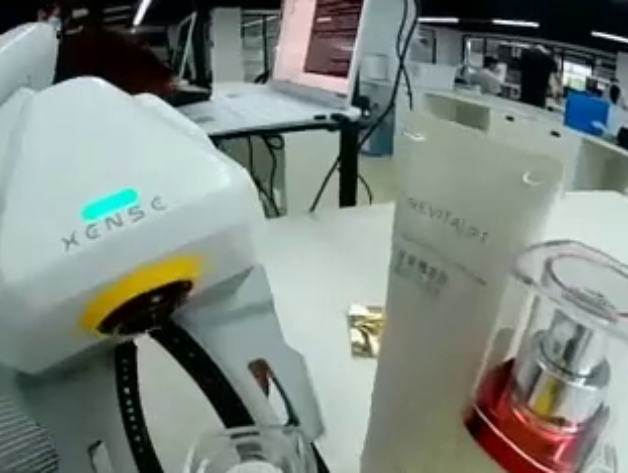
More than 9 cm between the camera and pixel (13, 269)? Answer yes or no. No
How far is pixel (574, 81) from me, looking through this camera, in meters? ~4.374 m
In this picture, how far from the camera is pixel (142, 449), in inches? ~4.3 in
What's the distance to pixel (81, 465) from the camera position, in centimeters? ~9.9 cm
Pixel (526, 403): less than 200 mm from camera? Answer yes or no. Yes
